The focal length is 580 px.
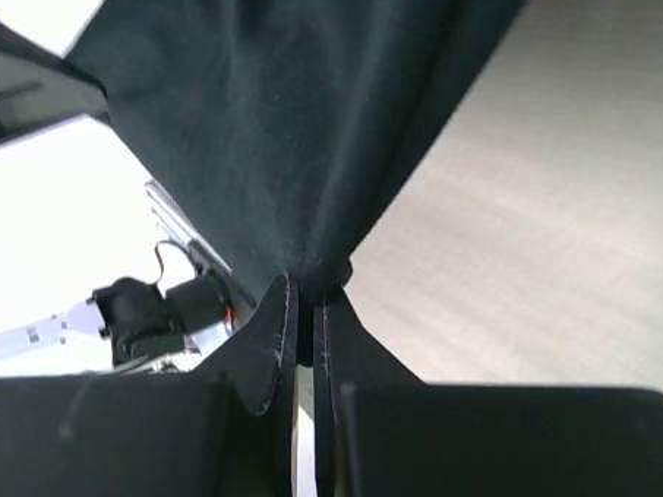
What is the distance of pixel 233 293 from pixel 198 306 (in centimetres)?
4.2

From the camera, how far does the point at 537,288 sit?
0.809 feet

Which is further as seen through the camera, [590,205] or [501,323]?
[501,323]

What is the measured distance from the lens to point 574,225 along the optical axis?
217 mm

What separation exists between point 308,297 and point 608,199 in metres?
0.130

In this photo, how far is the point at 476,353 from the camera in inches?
11.92

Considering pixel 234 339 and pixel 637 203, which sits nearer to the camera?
pixel 234 339

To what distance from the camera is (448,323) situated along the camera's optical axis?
0.315 metres

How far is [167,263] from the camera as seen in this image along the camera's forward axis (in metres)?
0.891

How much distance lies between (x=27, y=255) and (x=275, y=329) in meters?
0.857

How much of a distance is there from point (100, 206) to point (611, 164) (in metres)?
0.811

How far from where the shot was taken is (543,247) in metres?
0.234

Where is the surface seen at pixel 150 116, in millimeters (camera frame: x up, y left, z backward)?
(68, 93, -288)

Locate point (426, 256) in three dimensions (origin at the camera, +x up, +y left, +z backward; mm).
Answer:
(-4, -51, -309)

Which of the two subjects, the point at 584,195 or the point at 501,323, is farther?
the point at 501,323

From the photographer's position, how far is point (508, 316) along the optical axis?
10.61 inches

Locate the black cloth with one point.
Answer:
(291, 59)

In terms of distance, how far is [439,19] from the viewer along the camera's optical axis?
185 millimetres
